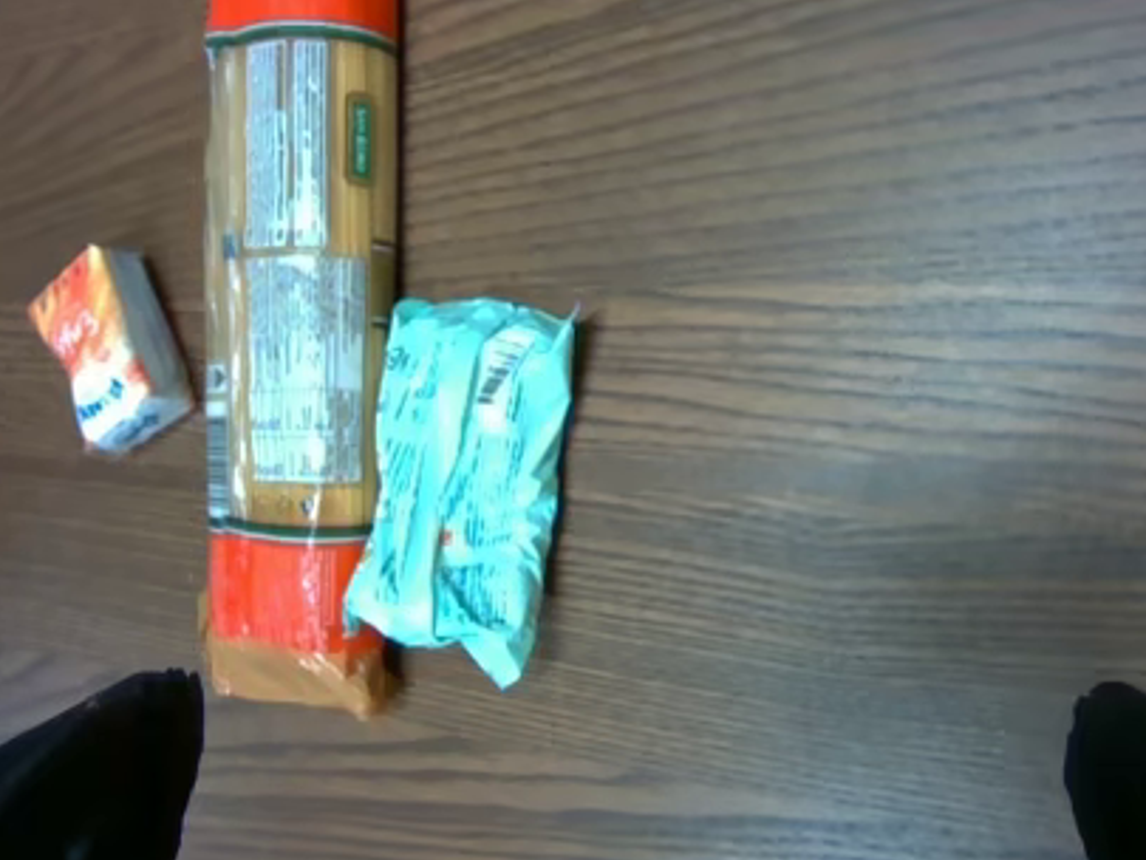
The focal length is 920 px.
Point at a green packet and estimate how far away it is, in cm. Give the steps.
Pixel: (476, 391)
Endpoints: (436, 647), (492, 300)
Size in the image = √((492 - 436)² + (647 - 300)²) = 351 px
True size ≈ 11.9 cm
Depth = focal length × true size / size in the image = 920 × 11.9 / 351 = 31.2 cm
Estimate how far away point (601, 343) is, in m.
0.32
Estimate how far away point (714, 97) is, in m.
0.30
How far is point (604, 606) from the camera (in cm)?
31.7
